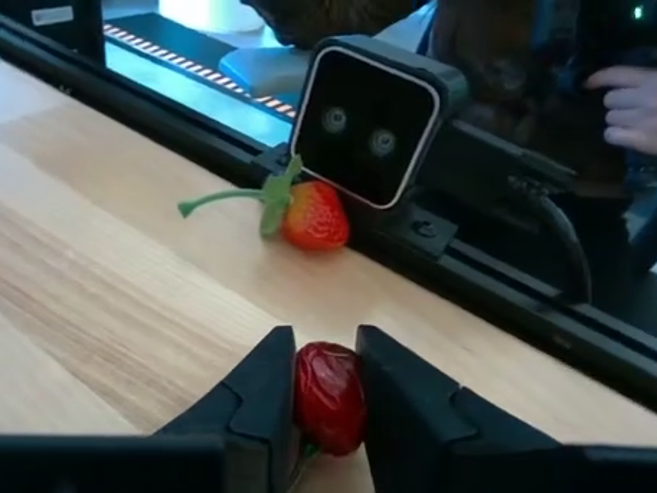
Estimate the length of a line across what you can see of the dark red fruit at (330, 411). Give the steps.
True span ≈ 2.2 cm
Endpoints: (330, 343), (330, 454)
Span in the image = 454 − 343 = 111 px
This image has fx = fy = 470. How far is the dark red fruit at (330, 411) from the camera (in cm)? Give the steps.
Depth = focal length × true span ÷ span in the image = 470 × 2.2 ÷ 111 = 9.3 cm
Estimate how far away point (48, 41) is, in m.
0.247
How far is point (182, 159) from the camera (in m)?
0.188
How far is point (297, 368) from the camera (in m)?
0.095
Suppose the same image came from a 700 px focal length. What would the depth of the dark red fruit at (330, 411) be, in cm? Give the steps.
Depth = focal length × true span ÷ span in the image = 700 × 2.2 ÷ 111 = 13.9 cm
